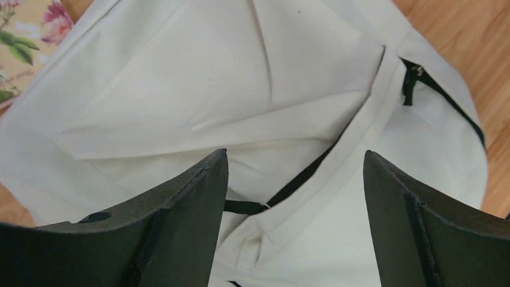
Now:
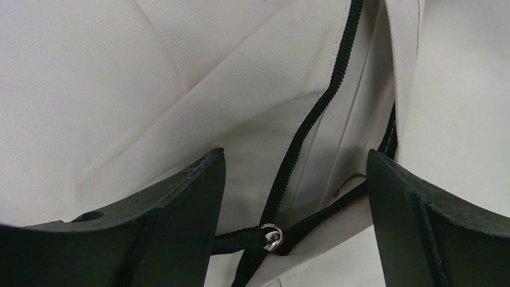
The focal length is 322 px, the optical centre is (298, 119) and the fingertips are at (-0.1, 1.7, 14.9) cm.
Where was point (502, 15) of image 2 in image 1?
[433, 148]
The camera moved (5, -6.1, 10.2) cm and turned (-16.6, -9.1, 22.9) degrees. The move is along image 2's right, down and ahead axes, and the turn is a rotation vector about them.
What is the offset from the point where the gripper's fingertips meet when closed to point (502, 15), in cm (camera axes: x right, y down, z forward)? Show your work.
Match in image 1: (433, 148)
Lens distortion: small, but the point shifts too little to triangulate reliably
Depth ≈ 17.4 cm
Right of the camera ≈ 11.2 cm
Down from the camera ≈ -5.7 cm
Offset = (right, down, depth) - fingertips = (11.2, -5.7, 17.4) - (-0.1, 1.7, 14.9) = (11.3, -7.4, 2.5) cm
Is that point where the fingertips would close? no
